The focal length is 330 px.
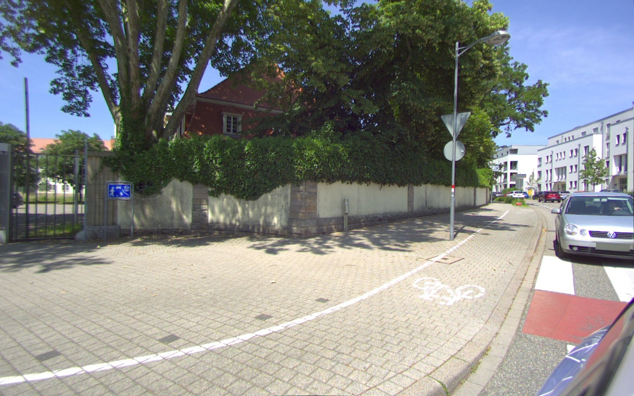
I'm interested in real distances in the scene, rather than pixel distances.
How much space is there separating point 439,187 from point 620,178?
158 ft

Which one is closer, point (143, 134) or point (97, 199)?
point (97, 199)

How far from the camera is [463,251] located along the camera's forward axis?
312 inches

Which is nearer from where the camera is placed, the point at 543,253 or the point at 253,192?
the point at 543,253

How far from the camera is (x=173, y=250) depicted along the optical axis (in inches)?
329

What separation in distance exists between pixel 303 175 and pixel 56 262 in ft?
20.7

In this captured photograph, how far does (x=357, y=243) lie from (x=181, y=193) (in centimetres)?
669

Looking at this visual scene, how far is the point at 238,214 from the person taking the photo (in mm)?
11494

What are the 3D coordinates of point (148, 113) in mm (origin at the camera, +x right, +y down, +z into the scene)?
(-6765, -3219, 13522)

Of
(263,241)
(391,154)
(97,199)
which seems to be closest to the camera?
(263,241)

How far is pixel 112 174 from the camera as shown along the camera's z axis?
37.0 ft

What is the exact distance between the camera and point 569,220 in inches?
278

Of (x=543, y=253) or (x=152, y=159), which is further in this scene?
(x=152, y=159)

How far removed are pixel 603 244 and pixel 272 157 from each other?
332 inches

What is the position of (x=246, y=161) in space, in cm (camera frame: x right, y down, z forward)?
(-223, -107, 1102)

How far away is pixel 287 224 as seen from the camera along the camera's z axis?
10541 millimetres

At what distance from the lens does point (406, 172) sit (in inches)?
541

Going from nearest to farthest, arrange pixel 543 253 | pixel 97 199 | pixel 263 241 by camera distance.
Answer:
1. pixel 543 253
2. pixel 263 241
3. pixel 97 199

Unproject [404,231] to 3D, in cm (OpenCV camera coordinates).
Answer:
(302, 119, 1080)

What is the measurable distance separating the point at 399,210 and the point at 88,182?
1174cm

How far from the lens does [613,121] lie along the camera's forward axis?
52.8 m

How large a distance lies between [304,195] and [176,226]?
509cm

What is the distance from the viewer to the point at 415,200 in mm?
15117
